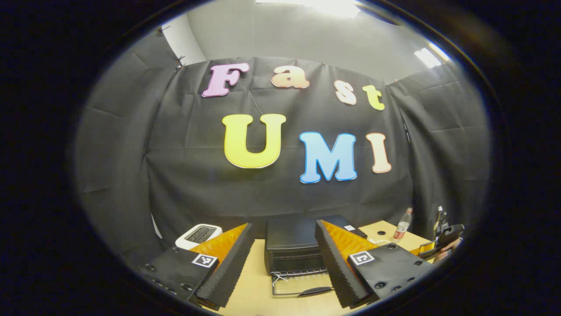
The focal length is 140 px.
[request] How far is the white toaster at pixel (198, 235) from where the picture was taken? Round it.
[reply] about 41 centimetres
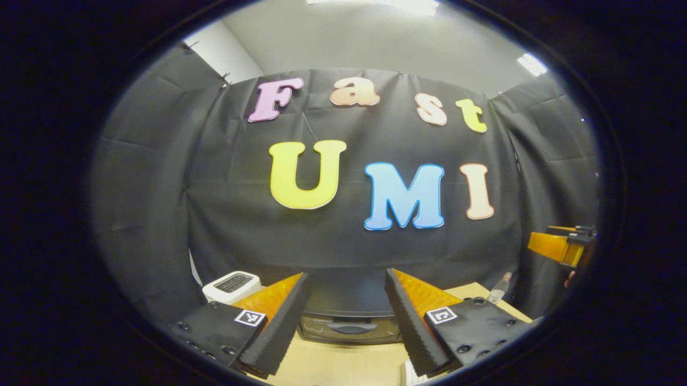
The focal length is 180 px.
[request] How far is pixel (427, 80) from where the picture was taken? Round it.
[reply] about 56 centimetres
